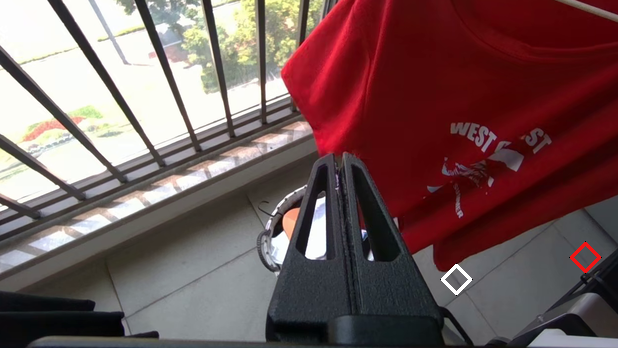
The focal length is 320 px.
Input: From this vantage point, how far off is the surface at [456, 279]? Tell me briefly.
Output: Close to 55.9 inches.
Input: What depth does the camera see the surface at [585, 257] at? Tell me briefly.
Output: Approximately 57.1 inches.
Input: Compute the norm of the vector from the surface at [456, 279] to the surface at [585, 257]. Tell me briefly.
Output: roughly 24.2 inches
